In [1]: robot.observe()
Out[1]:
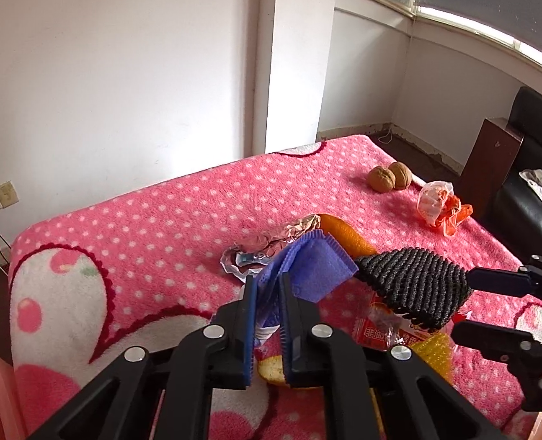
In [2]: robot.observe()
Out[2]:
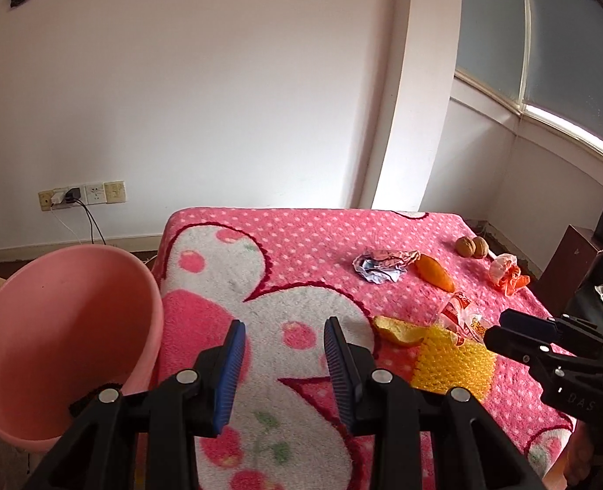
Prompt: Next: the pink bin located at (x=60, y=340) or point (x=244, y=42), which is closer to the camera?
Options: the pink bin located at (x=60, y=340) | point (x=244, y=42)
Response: the pink bin located at (x=60, y=340)

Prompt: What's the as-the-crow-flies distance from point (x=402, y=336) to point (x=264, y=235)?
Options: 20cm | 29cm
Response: 20cm

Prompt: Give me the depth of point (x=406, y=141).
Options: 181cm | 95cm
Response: 95cm

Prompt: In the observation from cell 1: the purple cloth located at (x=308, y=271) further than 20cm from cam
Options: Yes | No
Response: No

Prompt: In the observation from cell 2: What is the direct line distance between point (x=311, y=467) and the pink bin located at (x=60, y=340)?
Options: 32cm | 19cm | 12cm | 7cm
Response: 32cm

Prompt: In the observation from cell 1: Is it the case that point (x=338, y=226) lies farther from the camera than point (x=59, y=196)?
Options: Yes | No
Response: No

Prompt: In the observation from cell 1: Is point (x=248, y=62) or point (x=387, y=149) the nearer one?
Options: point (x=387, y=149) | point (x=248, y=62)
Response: point (x=248, y=62)

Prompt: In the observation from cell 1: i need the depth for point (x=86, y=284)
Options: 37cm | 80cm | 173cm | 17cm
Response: 17cm

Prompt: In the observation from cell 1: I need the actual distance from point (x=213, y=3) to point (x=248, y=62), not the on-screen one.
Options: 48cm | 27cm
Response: 27cm

